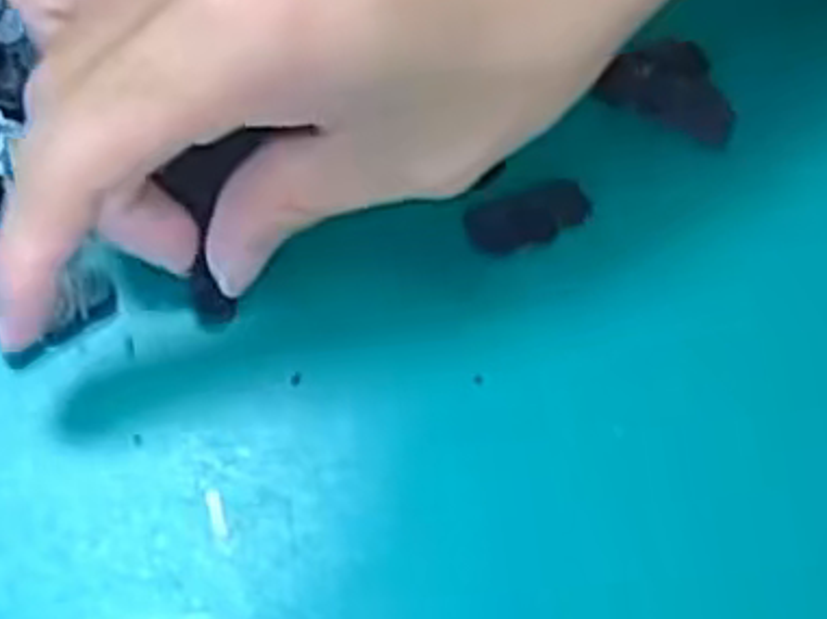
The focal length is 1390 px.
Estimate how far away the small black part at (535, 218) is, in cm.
31.6
